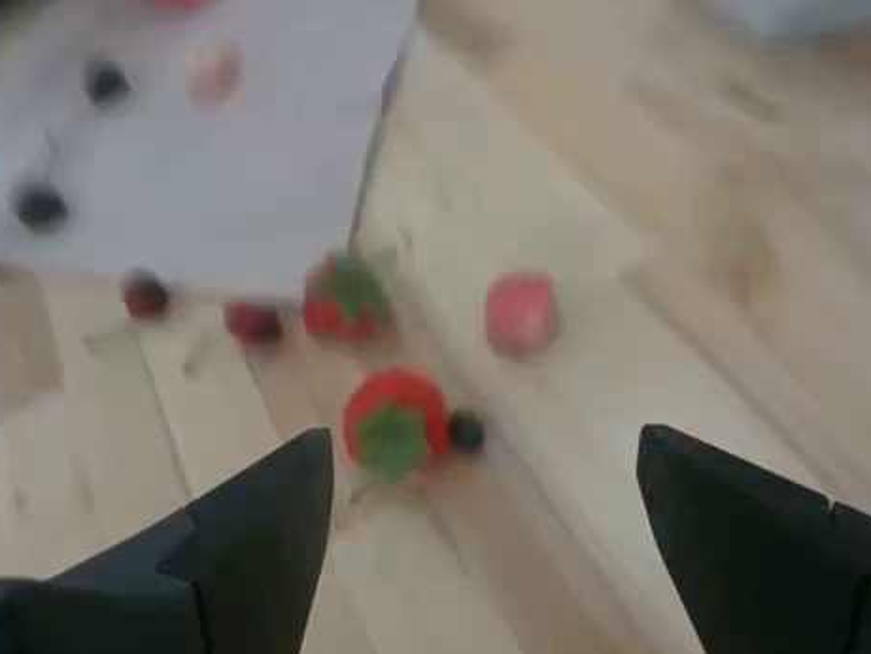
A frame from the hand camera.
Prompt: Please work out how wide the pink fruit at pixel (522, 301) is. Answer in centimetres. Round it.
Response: approx. 3 cm

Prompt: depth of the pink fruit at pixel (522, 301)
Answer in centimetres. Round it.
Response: approx. 24 cm

